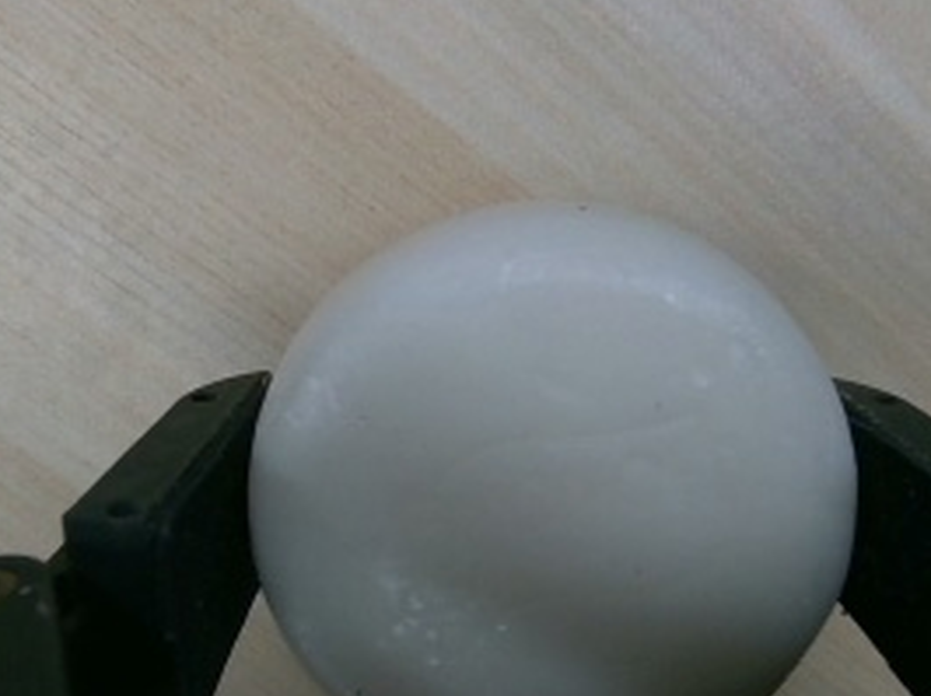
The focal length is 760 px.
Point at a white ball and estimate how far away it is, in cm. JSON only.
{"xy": [554, 463], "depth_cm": 7.2}
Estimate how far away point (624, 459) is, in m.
0.072
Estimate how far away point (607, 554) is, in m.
0.073
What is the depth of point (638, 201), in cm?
11.8
